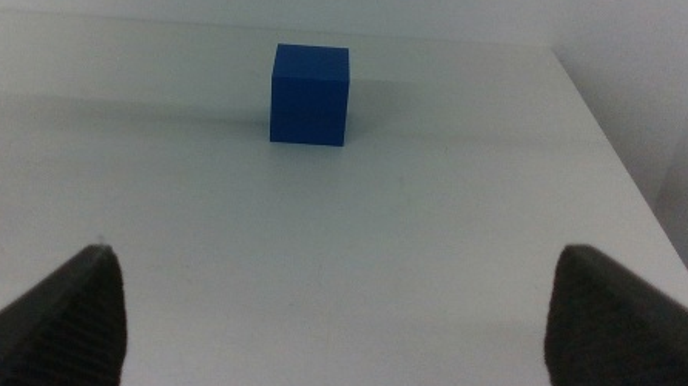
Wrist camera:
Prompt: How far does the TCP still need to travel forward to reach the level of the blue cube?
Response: Roughly 33.3 centimetres ahead of the tips.

